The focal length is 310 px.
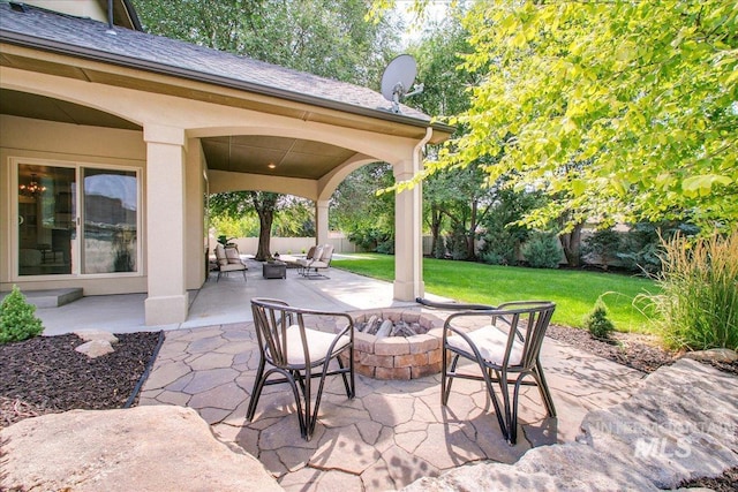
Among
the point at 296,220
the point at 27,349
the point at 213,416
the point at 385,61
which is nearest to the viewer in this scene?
the point at 213,416

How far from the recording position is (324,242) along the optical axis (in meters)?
11.1

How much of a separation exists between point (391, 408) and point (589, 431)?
1248 mm

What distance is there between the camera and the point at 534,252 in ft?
41.3

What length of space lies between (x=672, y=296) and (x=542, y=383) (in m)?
2.68

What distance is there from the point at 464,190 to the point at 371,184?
13.2 ft

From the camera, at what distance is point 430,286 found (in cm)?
735

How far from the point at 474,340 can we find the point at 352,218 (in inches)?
451

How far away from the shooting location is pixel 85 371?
2.65 metres

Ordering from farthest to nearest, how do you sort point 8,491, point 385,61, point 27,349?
point 385,61
point 27,349
point 8,491

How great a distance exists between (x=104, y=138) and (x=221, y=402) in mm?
6268

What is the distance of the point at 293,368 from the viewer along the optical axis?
198 centimetres

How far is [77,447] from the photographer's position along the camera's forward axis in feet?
4.50

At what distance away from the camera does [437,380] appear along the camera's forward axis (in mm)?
2695

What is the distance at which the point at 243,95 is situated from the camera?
4020mm

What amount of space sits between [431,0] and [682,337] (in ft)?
15.7

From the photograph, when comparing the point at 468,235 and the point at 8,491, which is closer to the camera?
the point at 8,491

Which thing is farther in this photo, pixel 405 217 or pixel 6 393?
pixel 405 217

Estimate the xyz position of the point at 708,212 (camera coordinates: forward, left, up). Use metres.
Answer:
(3.38, -3.75, 0.37)

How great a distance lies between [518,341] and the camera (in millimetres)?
2402

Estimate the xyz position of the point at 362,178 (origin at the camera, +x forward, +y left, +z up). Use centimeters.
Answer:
(1304, 27, 289)

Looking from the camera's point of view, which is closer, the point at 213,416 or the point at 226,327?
the point at 213,416

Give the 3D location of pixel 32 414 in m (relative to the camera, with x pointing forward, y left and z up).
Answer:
(1.96, 2.14, -1.07)
